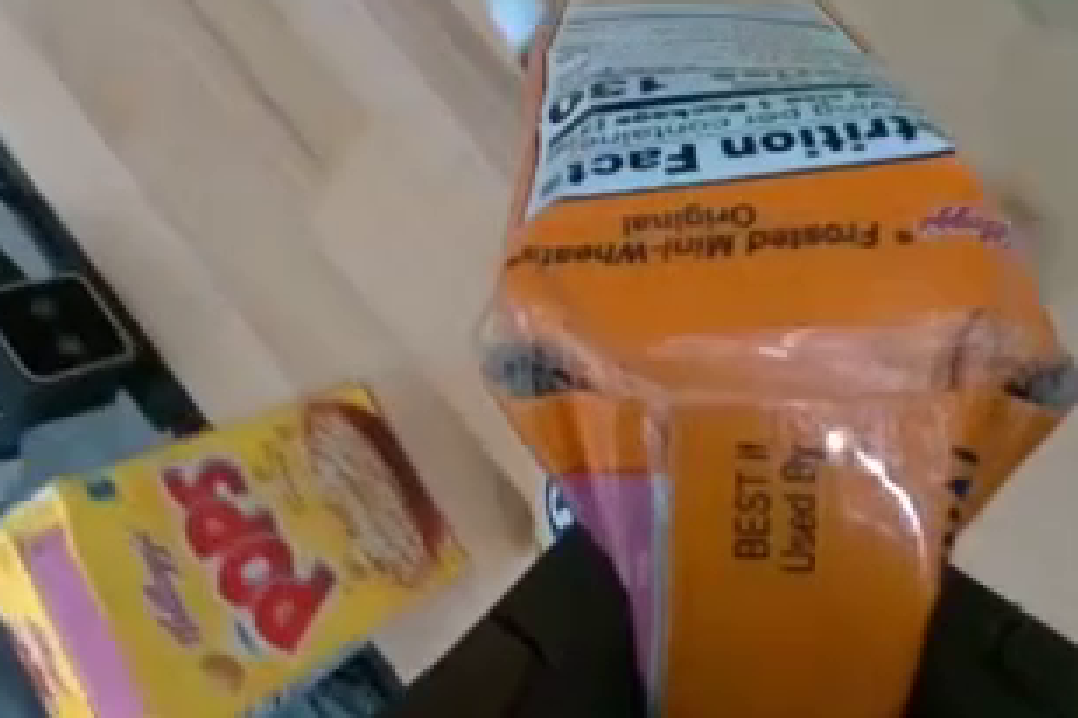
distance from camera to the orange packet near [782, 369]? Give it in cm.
6.5
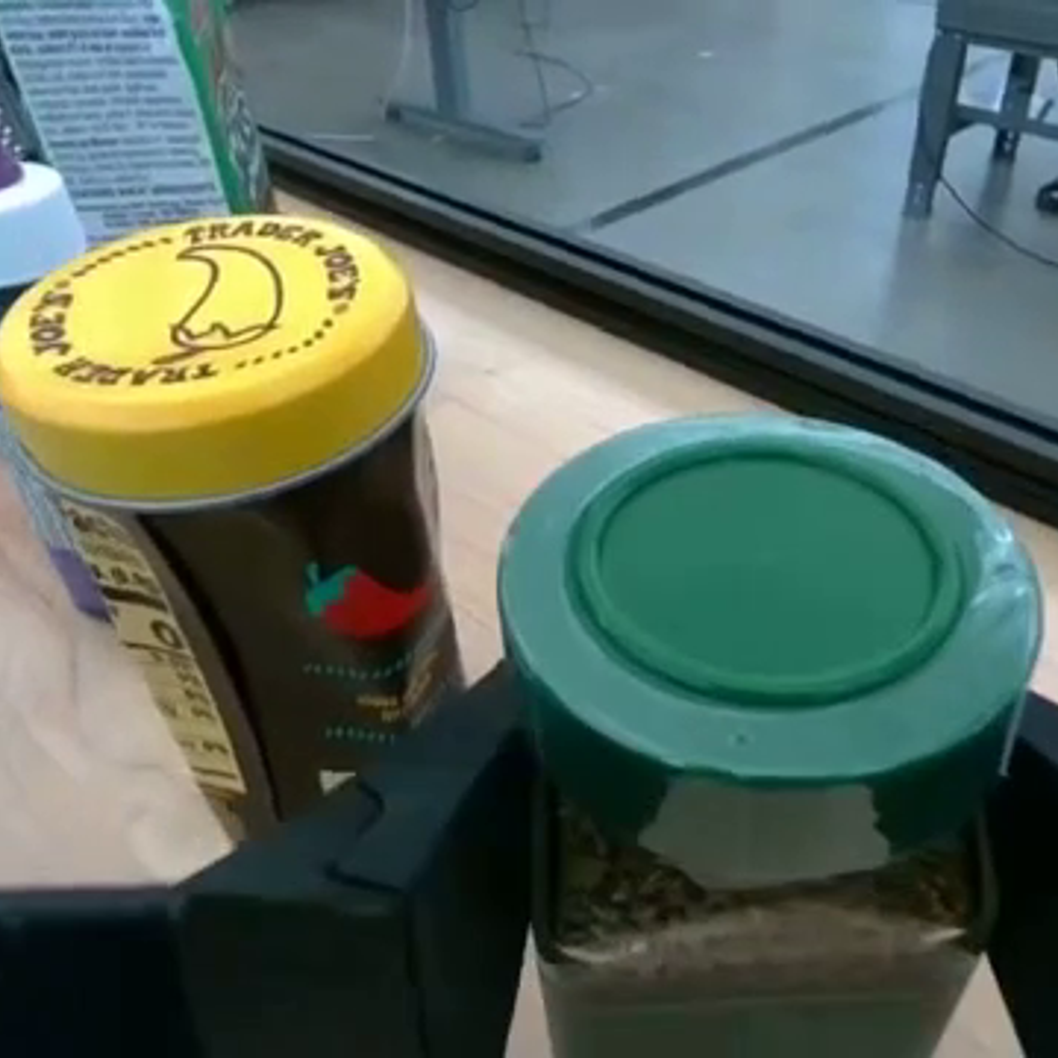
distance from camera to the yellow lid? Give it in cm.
10.2
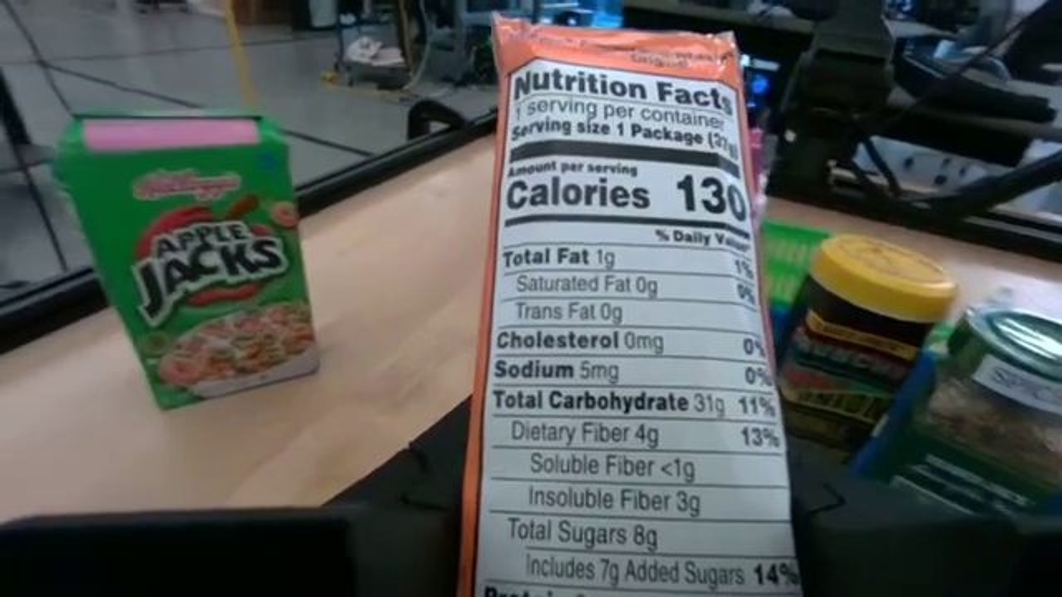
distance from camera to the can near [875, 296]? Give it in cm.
18.5
